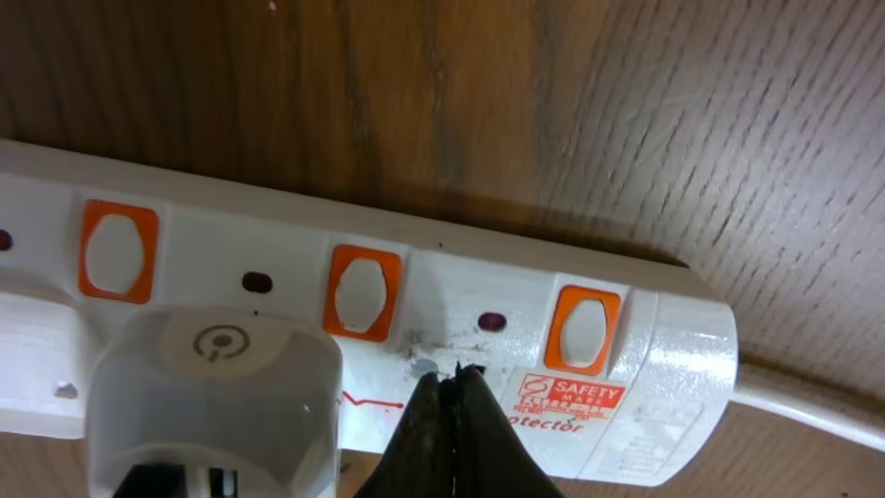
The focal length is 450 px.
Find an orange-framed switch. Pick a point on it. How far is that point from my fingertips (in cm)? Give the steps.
Where the fingertips would meet: pixel (437, 411), depth ≈ 9.5 cm
Orange-framed switch: pixel (367, 269), depth ≈ 10.7 cm
Forward = object depth - fingertip depth = 10.7 - 9.5 = 1.2 cm
Right of the fingertips ≈ -1.7 cm
Down from the fingertips ≈ -3.0 cm
Straight-line distance = sqrt(forward^2 + right^2 + down^2) = sqrt(1.2^2 + (-1.7)^2 + (-3.0)^2) = 3.7 cm
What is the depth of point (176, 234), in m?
0.102
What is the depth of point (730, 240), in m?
0.126
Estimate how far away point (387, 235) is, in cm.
10.8
